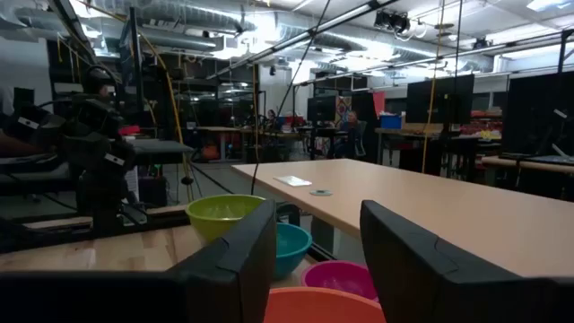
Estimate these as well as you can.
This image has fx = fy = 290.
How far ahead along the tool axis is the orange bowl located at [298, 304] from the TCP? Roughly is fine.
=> Around 14 cm to go.
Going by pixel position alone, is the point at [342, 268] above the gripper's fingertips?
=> No.
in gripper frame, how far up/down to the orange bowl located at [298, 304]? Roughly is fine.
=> Shift 19 cm down.
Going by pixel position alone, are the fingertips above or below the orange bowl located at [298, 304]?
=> In the image, the fingertips are above the orange bowl located at [298, 304].
